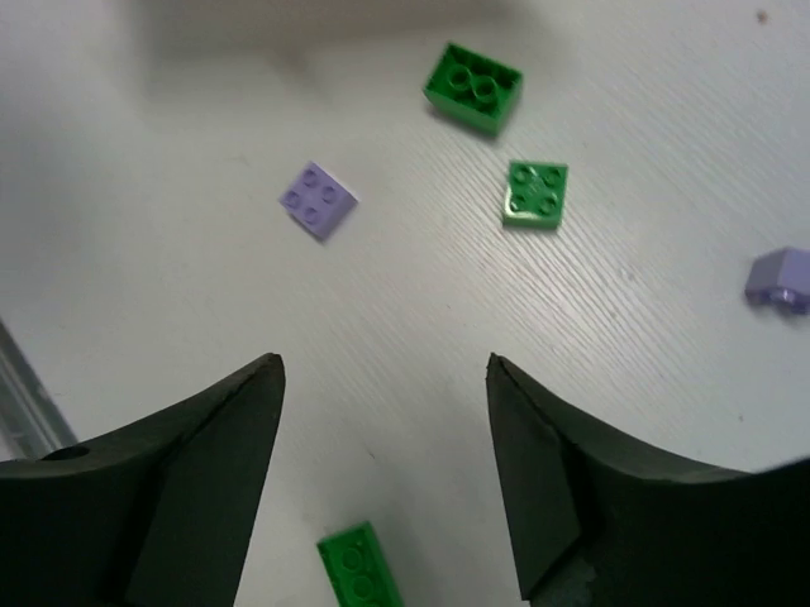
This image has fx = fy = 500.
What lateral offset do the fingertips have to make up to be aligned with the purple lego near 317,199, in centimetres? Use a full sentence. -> I need to move sideways to line up with the purple lego near 317,199, and the move is 4.6 centimetres left.
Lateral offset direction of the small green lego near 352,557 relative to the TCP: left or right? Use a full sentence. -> The small green lego near 352,557 lies to the gripper's left.
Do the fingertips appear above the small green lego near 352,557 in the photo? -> Yes.
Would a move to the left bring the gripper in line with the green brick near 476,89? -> no
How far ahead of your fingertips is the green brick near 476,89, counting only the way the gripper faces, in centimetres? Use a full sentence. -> The green brick near 476,89 lies ahead of the gripper tips, along the gripper axis, by 18.8 centimetres.
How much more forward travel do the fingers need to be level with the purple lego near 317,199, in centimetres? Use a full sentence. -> Along the gripper's pointing direction, the purple lego near 317,199 lies ahead of the fingertips by 15.1 centimetres.
